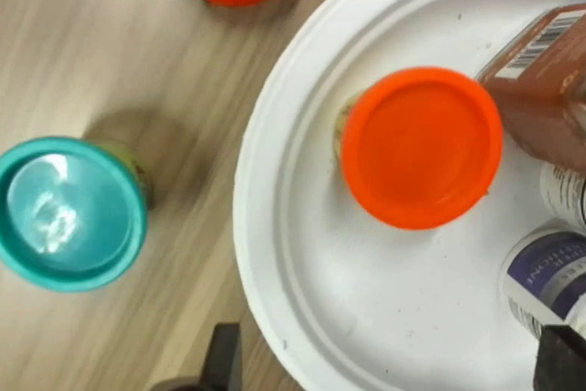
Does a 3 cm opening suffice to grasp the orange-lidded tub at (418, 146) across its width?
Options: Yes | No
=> No
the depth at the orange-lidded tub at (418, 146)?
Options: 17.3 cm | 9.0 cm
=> 17.3 cm
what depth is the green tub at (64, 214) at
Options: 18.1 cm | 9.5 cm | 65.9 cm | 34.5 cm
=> 18.1 cm
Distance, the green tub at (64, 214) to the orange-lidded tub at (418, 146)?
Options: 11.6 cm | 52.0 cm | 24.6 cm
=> 11.6 cm
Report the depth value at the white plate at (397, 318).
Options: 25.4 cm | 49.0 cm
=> 25.4 cm
